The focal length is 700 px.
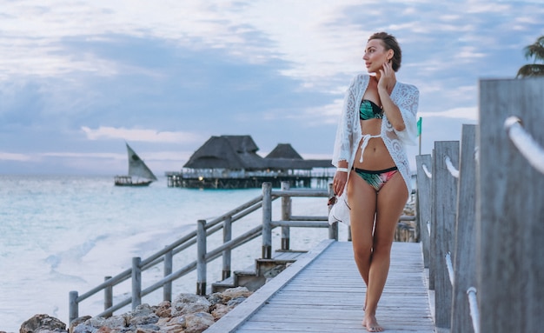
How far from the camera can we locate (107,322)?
7668mm

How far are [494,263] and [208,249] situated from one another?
25.8 metres

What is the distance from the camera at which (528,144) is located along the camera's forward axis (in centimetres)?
125

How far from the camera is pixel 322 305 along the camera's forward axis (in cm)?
491

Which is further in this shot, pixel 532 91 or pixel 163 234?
pixel 163 234

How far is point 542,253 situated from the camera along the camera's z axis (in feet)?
4.40

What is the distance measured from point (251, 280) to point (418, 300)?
472 cm

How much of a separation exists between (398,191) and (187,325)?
9.01 ft

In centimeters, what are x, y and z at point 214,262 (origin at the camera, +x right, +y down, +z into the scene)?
(-199, 329, 2408)

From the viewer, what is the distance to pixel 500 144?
4.75 ft

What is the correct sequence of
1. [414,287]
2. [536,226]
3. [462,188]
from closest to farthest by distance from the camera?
[536,226]
[462,188]
[414,287]

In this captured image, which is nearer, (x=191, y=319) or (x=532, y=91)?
(x=532, y=91)

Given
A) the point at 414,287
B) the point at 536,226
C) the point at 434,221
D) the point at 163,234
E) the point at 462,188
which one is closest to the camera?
the point at 536,226

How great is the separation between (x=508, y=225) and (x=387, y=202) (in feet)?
8.26

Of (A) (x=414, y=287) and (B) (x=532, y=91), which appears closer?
(B) (x=532, y=91)

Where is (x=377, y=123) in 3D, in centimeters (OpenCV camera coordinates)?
(59, -24, 392)

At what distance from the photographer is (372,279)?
4035mm

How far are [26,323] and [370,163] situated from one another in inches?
253

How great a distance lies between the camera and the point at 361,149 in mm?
3926

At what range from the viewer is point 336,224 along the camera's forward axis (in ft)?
33.3

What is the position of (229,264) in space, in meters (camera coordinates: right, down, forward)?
(-0.62, 1.45, 10.34)

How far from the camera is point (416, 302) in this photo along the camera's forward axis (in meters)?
5.11

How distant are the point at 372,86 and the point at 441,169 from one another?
672 mm
